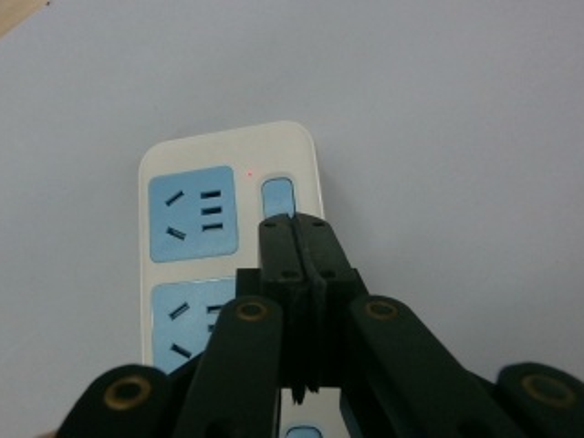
Tell me how far into the scene the small red light sits, measured from the camera. -> Roughly 14.7 centimetres from the viewpoint.
How long would a straight line from the white power strip near (192, 265) to the point at (62, 292) be? -> roughly 8.1 centimetres
How far away from the viewer does the point at (506, 400) sit? -> That's 5.8 centimetres.
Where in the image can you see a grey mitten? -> I can't tell, because I don't see any grey mitten.
